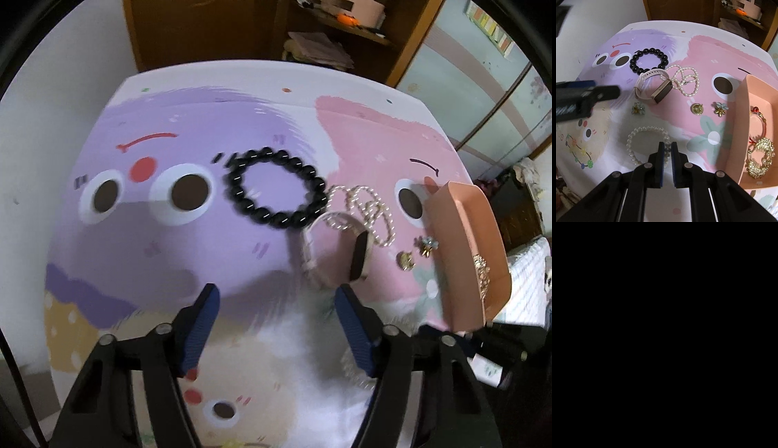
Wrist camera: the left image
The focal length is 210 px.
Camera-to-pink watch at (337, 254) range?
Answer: The camera is 7.2 inches from the pink watch at (337, 254).
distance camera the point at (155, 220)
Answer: 6.8 inches.
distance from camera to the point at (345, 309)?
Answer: 4.0 inches from the camera.
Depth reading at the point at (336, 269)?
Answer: About 7.0 inches from the camera.
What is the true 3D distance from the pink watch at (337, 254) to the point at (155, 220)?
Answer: Just about 6.6 inches.
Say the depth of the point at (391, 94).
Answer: 12.8 inches, roughly.
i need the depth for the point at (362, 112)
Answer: The camera is 10.7 inches from the point at (362, 112).
